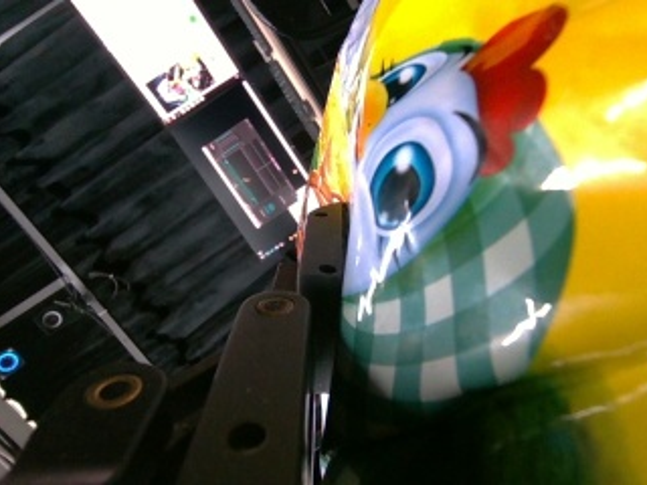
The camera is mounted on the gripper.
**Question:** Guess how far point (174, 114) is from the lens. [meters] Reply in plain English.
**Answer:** The distance between the lens and point (174, 114) is 1.71 m.

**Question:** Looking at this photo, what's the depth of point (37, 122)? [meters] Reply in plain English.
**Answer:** In camera coordinates, point (37, 122) has a depth of 2.10 m.

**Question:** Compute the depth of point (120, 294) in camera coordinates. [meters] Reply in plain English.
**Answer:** Seen from the camera, point (120, 294) lies at a depth of 2.20 m.

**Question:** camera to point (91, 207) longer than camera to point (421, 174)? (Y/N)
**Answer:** Y

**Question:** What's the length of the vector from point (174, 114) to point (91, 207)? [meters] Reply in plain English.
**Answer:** Between point (174, 114) and point (91, 207), the distance is 0.76 m.

